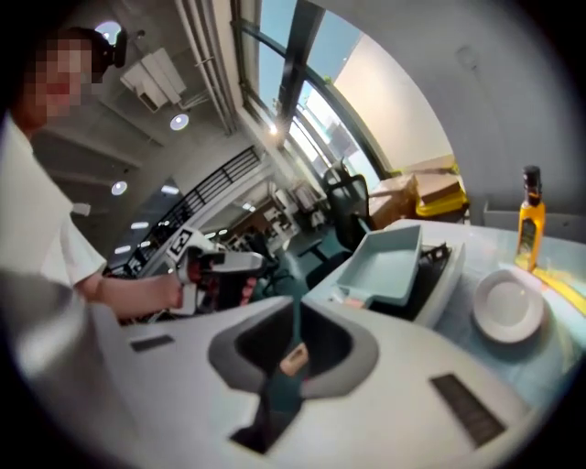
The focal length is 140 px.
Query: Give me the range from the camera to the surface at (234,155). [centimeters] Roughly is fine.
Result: 472 cm
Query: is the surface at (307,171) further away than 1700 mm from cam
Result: Yes
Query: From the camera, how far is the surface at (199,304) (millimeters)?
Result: 175 mm
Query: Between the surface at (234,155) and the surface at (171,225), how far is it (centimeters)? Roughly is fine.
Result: 381 cm
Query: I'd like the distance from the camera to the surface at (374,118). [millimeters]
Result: 1087 mm
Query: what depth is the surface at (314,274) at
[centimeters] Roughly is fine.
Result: 119 cm
